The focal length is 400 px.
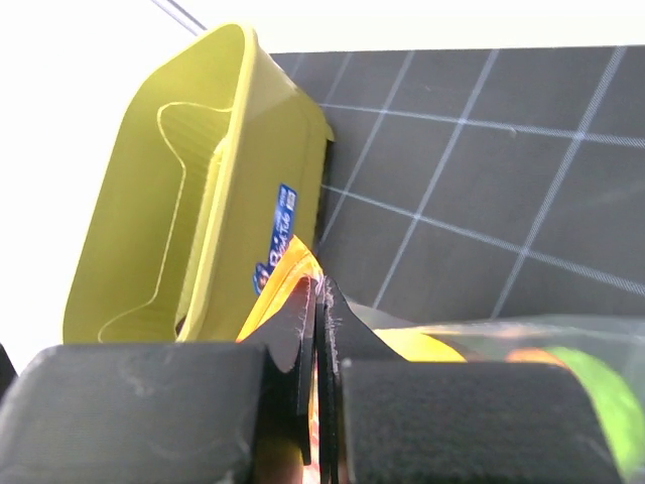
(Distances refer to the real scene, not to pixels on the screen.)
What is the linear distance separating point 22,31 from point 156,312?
47.2 centimetres

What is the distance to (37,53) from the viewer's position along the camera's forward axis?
0.609 meters

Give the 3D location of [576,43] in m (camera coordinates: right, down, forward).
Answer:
(0.225, -0.176, 0.348)

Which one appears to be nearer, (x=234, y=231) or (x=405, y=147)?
(x=234, y=231)

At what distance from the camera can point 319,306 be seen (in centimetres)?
12.3

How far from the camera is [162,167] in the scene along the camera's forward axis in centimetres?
57.2

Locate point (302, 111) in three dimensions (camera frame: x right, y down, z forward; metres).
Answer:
(-0.024, -0.146, 0.441)

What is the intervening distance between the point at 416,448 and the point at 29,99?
794 millimetres

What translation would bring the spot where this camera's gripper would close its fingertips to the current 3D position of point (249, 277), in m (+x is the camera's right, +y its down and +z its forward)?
(-0.065, 0.015, 0.207)

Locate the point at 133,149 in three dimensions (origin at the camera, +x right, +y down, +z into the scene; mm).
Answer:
(-263, -127, 541)

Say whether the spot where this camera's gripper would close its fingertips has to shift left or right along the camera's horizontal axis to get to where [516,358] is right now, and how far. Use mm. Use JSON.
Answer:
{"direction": "right", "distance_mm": 153}

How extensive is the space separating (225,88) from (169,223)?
0.678 feet

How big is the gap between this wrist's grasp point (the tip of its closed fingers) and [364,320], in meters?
0.263

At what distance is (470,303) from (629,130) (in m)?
0.182

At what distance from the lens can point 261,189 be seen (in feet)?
1.227

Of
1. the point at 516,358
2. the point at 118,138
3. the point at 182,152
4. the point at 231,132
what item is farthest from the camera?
the point at 182,152

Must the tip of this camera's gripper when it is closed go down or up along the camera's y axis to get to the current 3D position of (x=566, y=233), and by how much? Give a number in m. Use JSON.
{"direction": "up", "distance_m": 0.024}

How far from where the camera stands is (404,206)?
41.2 centimetres

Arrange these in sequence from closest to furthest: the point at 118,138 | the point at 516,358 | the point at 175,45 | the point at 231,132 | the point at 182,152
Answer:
the point at 516,358, the point at 231,132, the point at 118,138, the point at 182,152, the point at 175,45

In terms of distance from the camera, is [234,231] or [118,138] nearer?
[234,231]

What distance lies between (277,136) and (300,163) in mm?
45

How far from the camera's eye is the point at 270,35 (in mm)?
658

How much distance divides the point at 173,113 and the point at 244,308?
0.353 metres

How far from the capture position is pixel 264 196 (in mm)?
378

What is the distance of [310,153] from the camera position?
1.481 ft

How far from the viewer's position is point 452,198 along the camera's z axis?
0.381 metres

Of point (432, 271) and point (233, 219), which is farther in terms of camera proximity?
point (432, 271)
